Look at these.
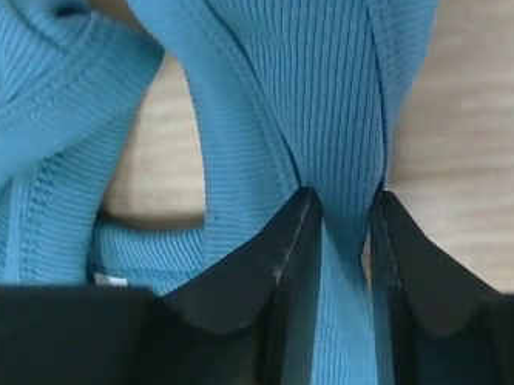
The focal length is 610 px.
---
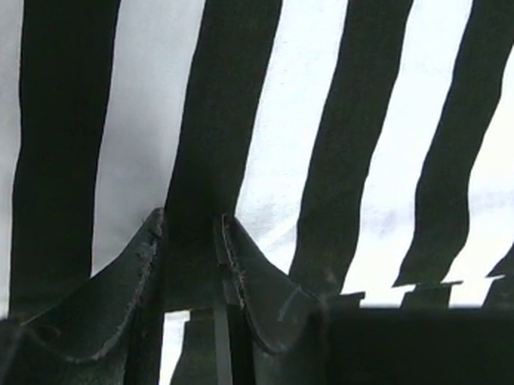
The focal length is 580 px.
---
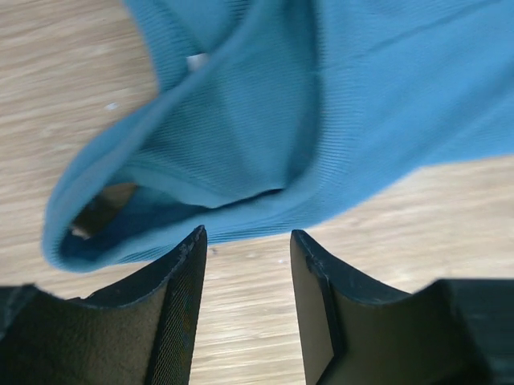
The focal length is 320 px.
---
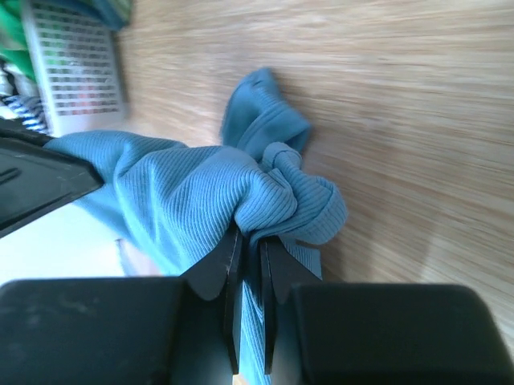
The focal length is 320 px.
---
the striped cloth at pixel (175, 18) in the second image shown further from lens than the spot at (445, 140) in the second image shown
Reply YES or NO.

NO

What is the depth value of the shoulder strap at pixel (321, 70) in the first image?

about 13.0 cm

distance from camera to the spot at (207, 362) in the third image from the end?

about 17.6 cm

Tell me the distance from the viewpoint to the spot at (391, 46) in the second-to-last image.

about 14.1 cm

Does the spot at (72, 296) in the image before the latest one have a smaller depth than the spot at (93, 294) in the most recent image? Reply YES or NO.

NO

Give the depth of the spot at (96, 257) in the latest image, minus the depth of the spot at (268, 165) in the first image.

69.6 cm

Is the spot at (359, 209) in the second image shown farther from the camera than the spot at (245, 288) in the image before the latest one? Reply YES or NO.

NO

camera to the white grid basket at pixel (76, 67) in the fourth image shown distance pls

about 41.2 cm

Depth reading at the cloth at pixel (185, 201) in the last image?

about 12.8 cm

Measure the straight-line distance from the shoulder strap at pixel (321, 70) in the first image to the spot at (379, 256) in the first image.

about 4.2 cm

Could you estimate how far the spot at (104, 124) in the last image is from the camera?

about 45.1 cm

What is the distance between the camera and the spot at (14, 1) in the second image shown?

about 10.9 cm

